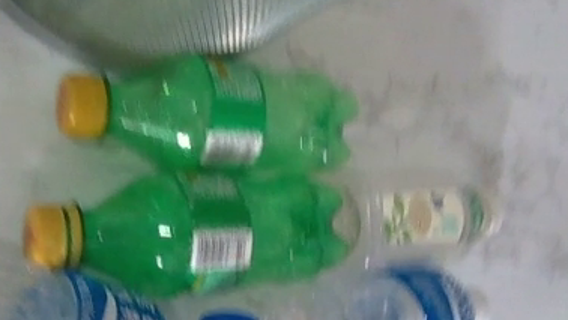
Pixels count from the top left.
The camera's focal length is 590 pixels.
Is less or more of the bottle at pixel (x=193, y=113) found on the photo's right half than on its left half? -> less
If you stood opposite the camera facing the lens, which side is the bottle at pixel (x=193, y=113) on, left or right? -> right
